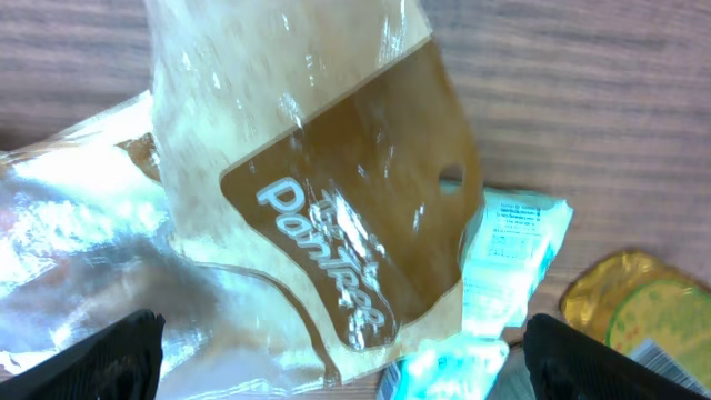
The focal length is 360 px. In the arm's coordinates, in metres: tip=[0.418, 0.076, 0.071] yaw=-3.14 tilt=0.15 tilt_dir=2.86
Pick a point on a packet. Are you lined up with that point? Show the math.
Packet: pixel (636, 303)
Going straight down, the gripper lands at: (346, 302)
Offset right in the picture ≈ 0.145 m
Offset up in the picture ≈ -0.049 m
Picture right, in the arm's axes = (cos(yaw), sin(yaw)) = (cos(-3.14), sin(-3.14)) = (-1.000, -0.002)
Picture up, in the arm's axes = (-sin(yaw), cos(yaw)) = (0.002, -1.000)
Move = offset right × picture right + offset up × picture up = 0.145 × (-1.000, -0.002) + (-0.049) × (0.002, -1.000) = (-0.145, 0.049) m
New position = tip + move = (0.418, 0.076) + (-0.145, 0.049) = (0.273, 0.125) m
Length of the move = √((-0.145)² + 0.049²) = 0.153 m
Lined up (within 0.02 m)? 0.153 ≥ 0.02, so no
